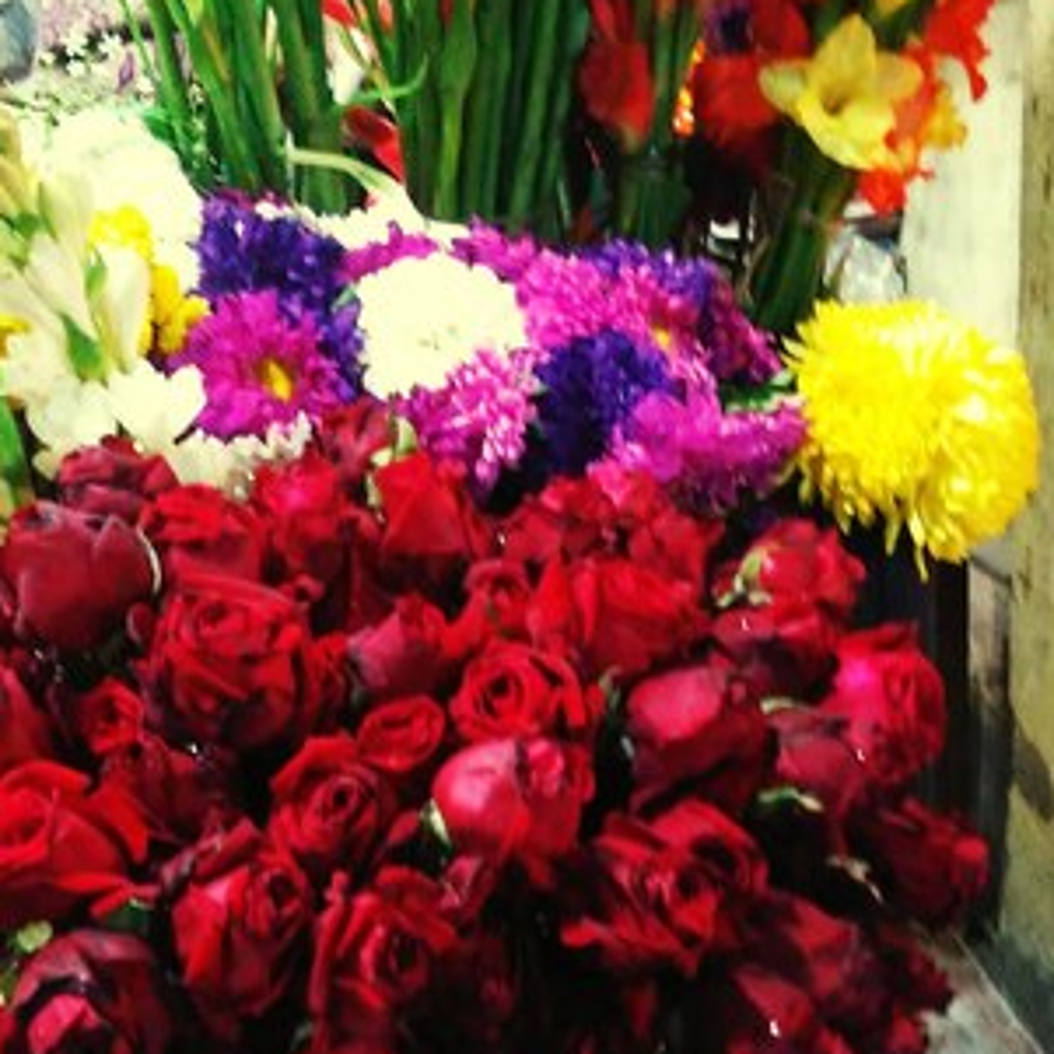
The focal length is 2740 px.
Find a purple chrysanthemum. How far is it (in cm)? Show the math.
Location: (709, 442)
Edge pixels: (618, 432), (796, 449)
Apparent span = √((796 − 618)² + (449 − 432)²) = 179 px
Real span ≈ 6.6 cm
Depth = focal length × real span ÷ apparent span = 2740 × 6.6 ÷ 179 = 101.0 cm
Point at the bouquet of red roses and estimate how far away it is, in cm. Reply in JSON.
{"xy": [372, 884], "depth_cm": 79.2}
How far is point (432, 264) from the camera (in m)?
1.033
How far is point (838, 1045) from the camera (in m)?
0.819
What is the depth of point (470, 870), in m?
0.788
